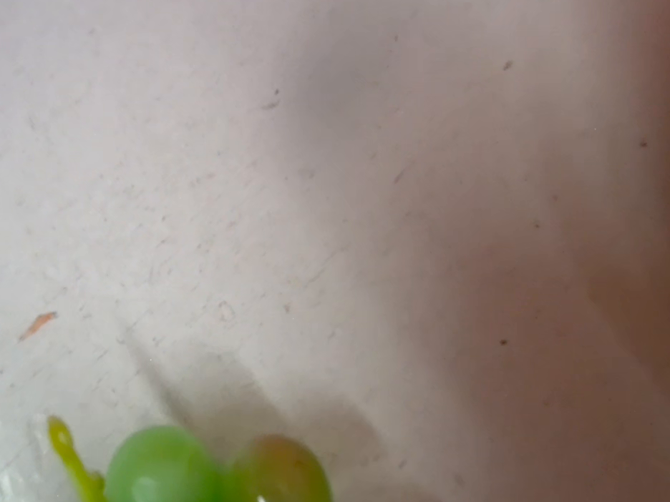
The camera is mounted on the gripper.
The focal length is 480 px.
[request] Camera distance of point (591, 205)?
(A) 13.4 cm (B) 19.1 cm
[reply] (A)
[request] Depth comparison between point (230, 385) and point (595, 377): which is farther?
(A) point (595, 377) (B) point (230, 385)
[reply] (A)
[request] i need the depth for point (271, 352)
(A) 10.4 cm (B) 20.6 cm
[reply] (A)
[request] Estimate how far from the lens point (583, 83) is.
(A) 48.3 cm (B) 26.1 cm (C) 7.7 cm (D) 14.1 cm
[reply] (D)
